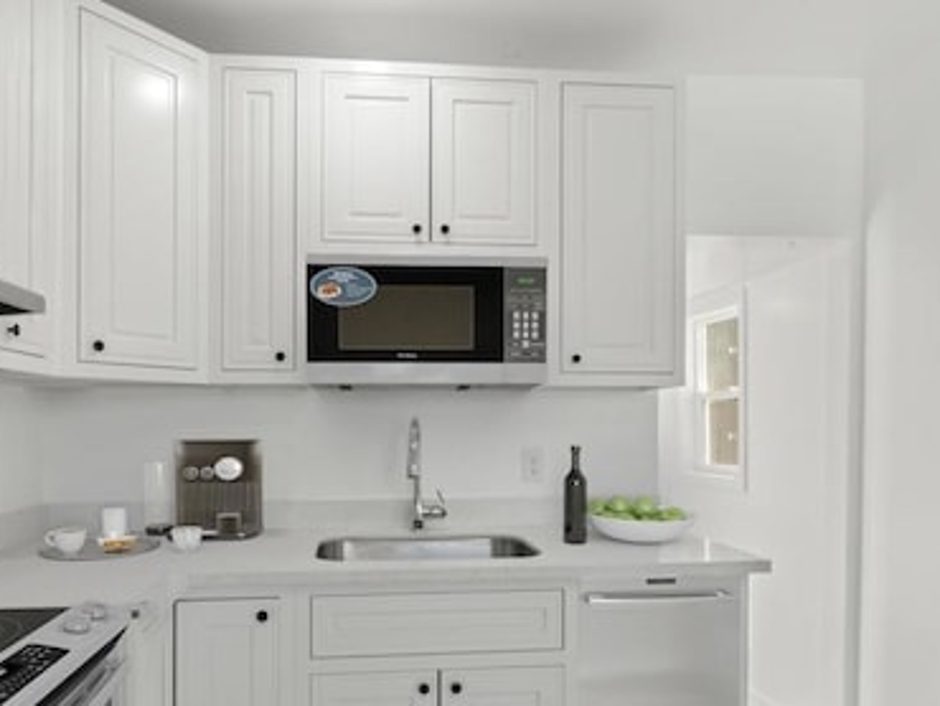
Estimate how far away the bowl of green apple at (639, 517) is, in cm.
218.7
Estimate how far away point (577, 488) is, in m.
2.240
